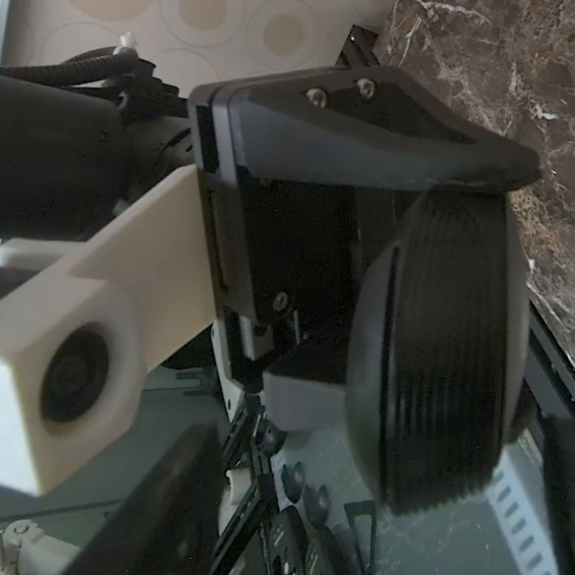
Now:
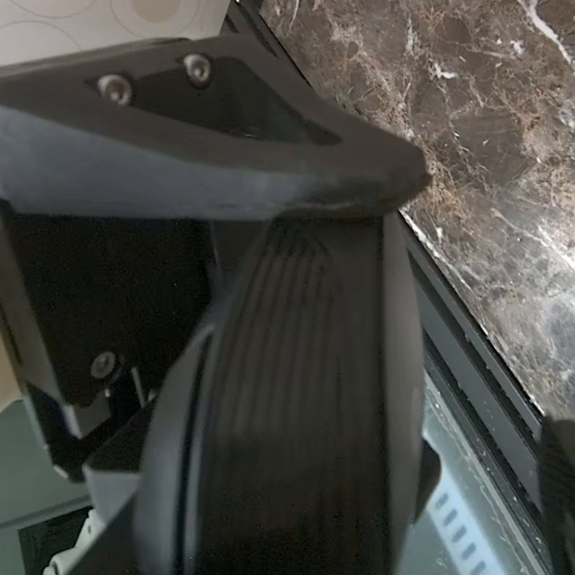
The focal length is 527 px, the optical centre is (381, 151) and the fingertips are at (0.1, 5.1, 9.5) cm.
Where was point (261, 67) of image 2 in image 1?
[411, 90]
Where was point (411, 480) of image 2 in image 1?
[518, 384]
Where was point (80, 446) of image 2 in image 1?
[253, 365]
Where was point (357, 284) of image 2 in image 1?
[491, 236]
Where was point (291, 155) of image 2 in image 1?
[442, 148]
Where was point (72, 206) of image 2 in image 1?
[291, 173]
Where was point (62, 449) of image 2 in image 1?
[240, 366]
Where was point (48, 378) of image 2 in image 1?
[248, 302]
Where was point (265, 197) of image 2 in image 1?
[424, 174]
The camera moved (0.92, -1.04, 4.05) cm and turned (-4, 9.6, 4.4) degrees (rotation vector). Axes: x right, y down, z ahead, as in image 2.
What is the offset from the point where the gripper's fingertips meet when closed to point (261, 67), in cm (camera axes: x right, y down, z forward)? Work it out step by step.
Match in image 1: (411, 90)
Lens distortion: small
Corrected for the turn = (411, 90) rotated by (4, -9.6, -4.4) degrees = (316, 53)
Parallax in x = 316 - 261 = 55 px
Pixels from centre = 316 - 381 = -65 px
Depth = (focal length × move right - pixels from centre × move ahead) / parallax = (527 × 0.92 - (-65) × 4.05) / 55 = (484.84 - (-263.25)) / 55 = 748.09 / 55 = 13.6 cm
Right of the camera ≈ -3.1 cm
Down from the camera ≈ -2.0 cm
Offset = (right, down, depth) - fingertips = (-3.1, -2.0, 13.6) - (0.1, 5.1, 9.5) = (-3.2, -7.1, 4.1) cm
Between the fingers? no
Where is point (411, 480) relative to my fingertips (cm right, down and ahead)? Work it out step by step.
Match in image 1: (518, 384)
Lens distortion: small
Corrected for the turn = (518, 384) rotated by (4, -9.6, -4.4) degrees = (439, 328)
Parallax in y = 328 - 480 = -152 px
Pixels from centre = 328 - 151 = 177 px
Depth = (focal length × move down - pixels from centre × move ahead) / parallax = (527 × (-1.04) - 177 × 4.05) / (-152) = (-548.08 - 716.85) / (-152) = -1264.93 / (-152) = 8.3 cm
Right of the camera ≈ 0.5 cm
Down from the camera ≈ 4.8 cm
Offset = (right, down, depth) - fingertips = (0.5, 4.8, 8.3) - (0.1, 5.1, 9.5) = (0.4, -0.3, -1.2) cm
Between the fingers? yes
